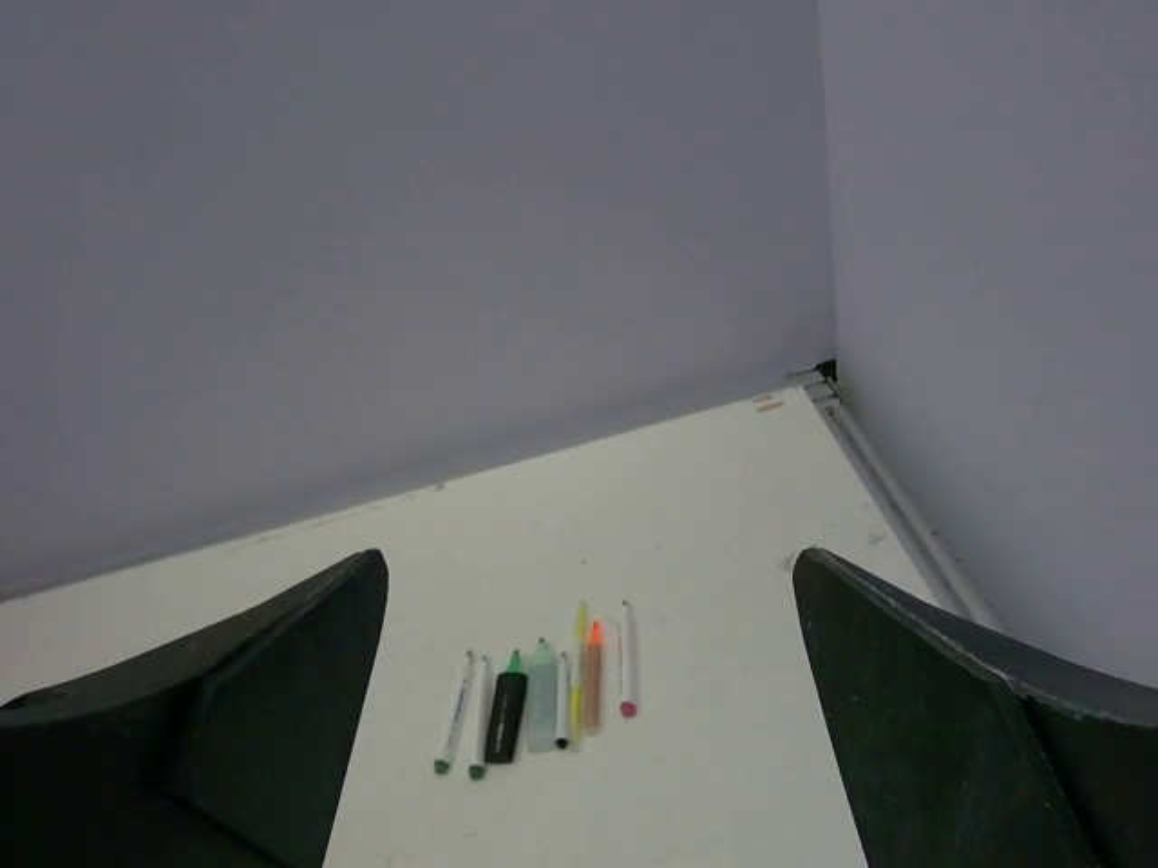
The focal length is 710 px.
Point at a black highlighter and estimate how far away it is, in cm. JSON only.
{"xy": [512, 682], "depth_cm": 60.1}
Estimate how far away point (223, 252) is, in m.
0.703
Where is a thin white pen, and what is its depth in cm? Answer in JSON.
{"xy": [565, 668], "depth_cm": 60.9}
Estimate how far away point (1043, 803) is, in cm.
6.7
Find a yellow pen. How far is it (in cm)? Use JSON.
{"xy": [581, 613], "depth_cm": 65.3}
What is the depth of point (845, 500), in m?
0.684
